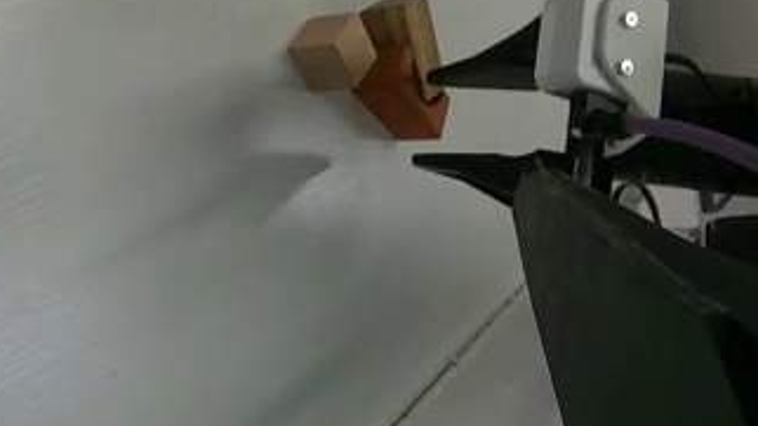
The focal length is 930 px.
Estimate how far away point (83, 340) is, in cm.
36.5
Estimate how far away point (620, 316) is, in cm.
10.8
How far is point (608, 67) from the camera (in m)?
0.355
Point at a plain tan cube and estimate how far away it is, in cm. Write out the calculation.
Position in the image: (333, 52)
Edge pixels: (317, 19), (350, 87)
Apparent span = √((350 − 317)² + (87 − 19)²) = 76 px
Physical span ≈ 4.0 cm
Depth = focal length × physical span ÷ apparent span = 930 × 4.0 ÷ 76 = 48.9 cm
